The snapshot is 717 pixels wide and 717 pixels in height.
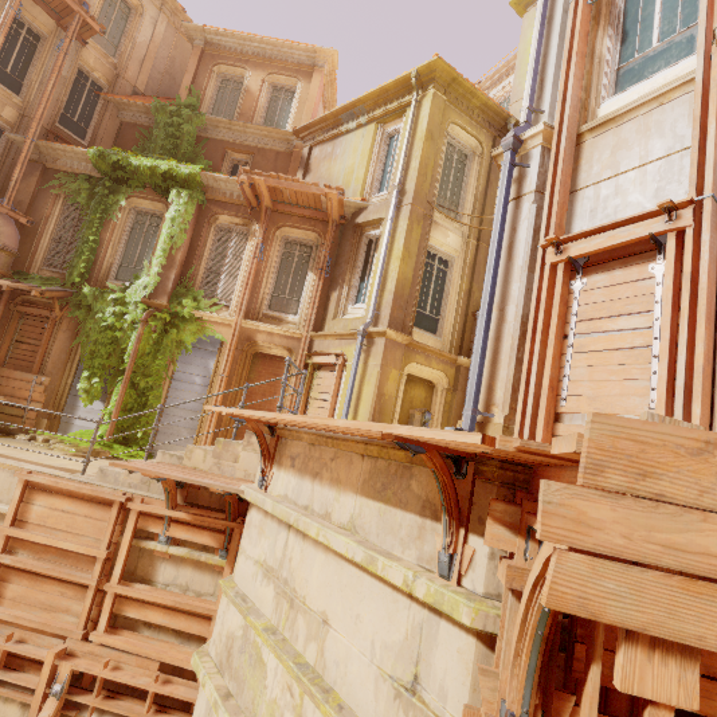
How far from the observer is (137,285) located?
1328cm

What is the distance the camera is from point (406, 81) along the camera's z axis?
13699 millimetres

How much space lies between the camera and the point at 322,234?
14264 mm

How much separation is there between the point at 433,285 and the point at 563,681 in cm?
1159

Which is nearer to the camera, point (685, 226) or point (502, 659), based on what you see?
point (502, 659)

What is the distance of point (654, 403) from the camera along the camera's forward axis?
4195mm

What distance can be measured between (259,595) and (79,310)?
39.4 ft

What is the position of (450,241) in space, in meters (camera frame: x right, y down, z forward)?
(2.85, -3.63, 13.41)

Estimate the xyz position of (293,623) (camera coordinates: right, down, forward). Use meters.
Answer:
(-0.67, 2.73, 4.34)

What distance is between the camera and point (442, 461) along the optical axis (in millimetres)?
2959

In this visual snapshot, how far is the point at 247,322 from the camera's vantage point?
1341 cm

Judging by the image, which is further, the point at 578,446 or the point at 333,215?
the point at 333,215

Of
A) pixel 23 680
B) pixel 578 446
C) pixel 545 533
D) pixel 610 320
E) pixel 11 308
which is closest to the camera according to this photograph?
pixel 545 533

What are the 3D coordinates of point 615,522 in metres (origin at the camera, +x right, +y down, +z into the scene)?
(0.76, 0.49, 1.26)

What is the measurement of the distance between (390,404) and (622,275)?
7090mm

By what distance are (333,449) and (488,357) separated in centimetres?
248

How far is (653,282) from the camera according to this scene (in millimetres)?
4555

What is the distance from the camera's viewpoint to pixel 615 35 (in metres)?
6.41

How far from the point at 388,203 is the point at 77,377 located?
11.0 meters

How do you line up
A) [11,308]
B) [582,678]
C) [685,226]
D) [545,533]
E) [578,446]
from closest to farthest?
[545,533]
[578,446]
[582,678]
[685,226]
[11,308]

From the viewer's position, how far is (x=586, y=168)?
573 centimetres

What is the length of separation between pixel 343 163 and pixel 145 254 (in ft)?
24.5

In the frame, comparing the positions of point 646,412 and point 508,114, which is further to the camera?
point 508,114
